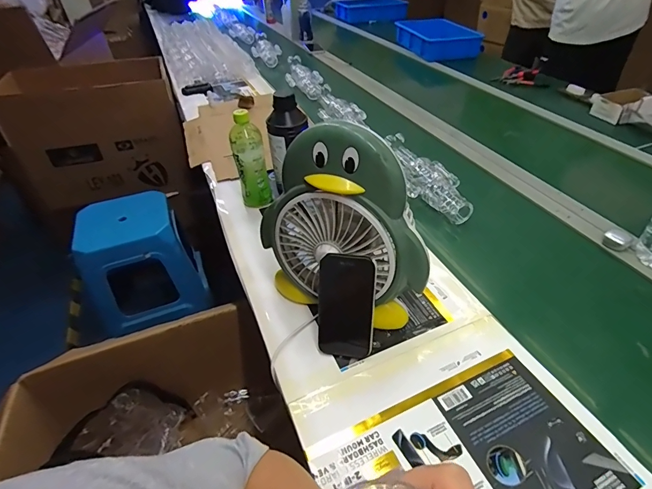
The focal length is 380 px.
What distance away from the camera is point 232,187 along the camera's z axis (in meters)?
0.96

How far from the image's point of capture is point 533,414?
0.47m

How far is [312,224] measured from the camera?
0.54 meters

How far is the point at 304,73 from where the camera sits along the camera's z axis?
1.42 m

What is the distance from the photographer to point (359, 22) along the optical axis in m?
2.38

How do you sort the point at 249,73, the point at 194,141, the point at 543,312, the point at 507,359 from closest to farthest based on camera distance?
1. the point at 507,359
2. the point at 543,312
3. the point at 194,141
4. the point at 249,73

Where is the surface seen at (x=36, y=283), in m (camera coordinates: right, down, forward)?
(-1.225, 0.161, 1.702)

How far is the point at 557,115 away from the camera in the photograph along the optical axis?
1.39m

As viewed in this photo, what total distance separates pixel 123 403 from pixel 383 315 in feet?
1.91

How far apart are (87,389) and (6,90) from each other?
106.9 centimetres

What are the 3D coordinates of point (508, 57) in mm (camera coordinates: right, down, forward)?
(1022, -1050, 2079)

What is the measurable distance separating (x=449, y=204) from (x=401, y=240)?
1.096ft

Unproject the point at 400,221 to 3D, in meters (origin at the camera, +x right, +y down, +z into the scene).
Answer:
(0.096, -0.030, 0.490)

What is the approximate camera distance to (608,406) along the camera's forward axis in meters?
0.81

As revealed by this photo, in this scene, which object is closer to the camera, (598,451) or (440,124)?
(598,451)

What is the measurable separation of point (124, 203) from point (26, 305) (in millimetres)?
740

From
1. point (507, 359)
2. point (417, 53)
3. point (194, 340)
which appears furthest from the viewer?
point (417, 53)

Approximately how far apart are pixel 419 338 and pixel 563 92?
1240 millimetres

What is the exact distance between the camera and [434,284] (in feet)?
2.12

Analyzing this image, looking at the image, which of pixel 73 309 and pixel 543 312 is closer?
pixel 543 312

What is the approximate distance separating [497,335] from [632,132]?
999 millimetres

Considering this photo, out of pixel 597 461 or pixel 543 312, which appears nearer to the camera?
pixel 597 461

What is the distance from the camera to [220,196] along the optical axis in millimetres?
957
